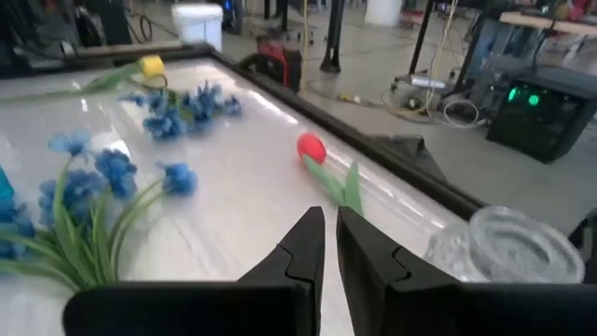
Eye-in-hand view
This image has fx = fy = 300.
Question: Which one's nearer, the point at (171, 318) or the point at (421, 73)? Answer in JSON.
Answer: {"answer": "point at (171, 318)"}

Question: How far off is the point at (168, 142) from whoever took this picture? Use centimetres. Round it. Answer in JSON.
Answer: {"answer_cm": 40}

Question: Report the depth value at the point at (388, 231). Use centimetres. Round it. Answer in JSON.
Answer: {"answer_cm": 29}

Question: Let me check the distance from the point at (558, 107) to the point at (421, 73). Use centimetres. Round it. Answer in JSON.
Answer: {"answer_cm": 135}

